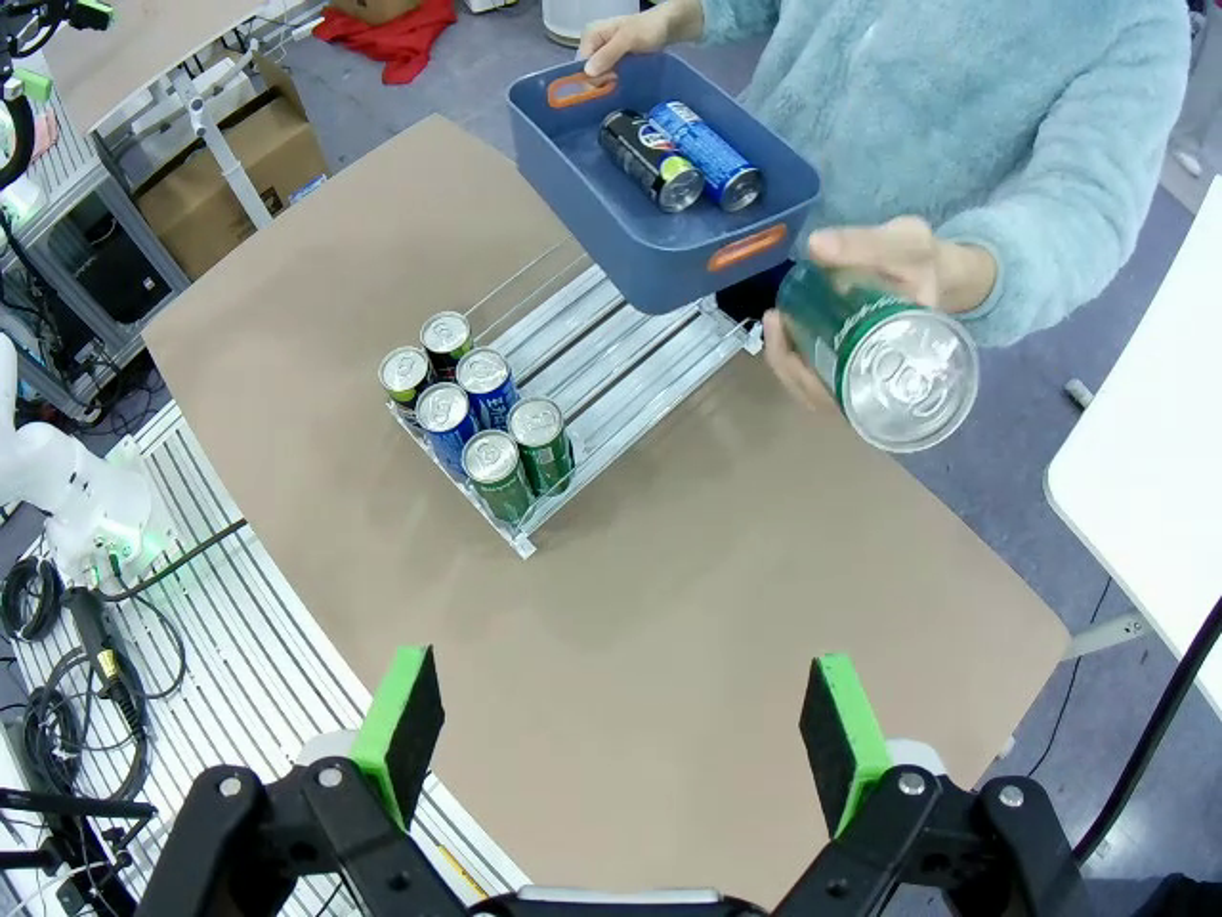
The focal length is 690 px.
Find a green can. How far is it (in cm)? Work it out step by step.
Pixel: (537, 421)
Edges: (521, 453), (568, 437)
Apparent span = √((568 − 521)² + (453 − 437)²) = 50 px
Physical span ≈ 4.6 cm
Depth = focal length × physical span ÷ apparent span = 690 × 4.6 ÷ 50 = 63.5 cm
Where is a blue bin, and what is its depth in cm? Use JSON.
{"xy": [669, 258], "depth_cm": 51.5}
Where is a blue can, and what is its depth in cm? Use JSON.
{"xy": [732, 180], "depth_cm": 57.3}
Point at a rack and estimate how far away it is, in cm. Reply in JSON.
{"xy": [617, 367], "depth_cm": 79.3}
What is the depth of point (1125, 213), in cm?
45.4
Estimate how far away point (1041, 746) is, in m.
1.419
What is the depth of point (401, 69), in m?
2.349
